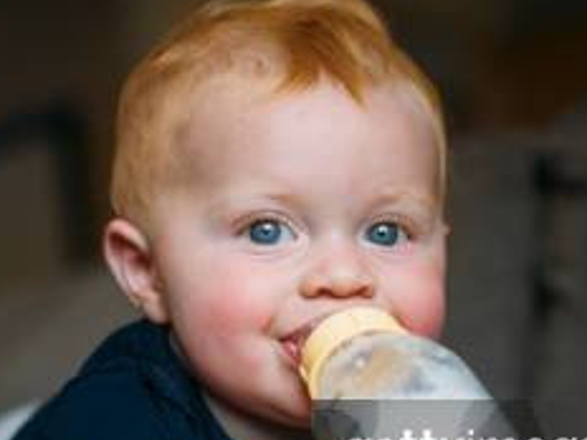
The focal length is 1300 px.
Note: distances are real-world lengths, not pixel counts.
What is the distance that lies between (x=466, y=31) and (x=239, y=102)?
584cm

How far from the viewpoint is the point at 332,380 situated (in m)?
0.57

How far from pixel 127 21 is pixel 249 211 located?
151 inches

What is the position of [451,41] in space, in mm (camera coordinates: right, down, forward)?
(737, -835, 6305)

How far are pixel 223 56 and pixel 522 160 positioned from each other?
0.60m

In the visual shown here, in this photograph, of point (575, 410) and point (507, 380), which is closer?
point (575, 410)

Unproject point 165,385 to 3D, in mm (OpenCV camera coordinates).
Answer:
(-73, 94, 735)

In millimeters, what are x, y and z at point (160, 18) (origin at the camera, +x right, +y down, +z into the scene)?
(-456, -685, 4480)

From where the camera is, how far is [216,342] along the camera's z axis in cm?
69

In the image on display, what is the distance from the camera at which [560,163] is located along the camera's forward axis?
4.06ft

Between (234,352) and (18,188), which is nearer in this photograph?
(234,352)

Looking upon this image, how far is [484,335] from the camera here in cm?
115

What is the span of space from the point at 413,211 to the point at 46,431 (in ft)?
0.80

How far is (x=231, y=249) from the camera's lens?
680 millimetres

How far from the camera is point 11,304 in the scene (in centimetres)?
156

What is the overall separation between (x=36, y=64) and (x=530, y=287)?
409cm

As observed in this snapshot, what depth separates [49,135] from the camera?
4986 mm

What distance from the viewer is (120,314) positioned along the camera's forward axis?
1.23 meters

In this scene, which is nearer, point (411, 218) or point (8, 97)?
point (411, 218)

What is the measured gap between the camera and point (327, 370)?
0.58 m

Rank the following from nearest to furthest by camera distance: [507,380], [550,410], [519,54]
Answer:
[550,410] < [507,380] < [519,54]

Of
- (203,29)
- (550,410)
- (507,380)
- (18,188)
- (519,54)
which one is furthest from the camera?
(519,54)
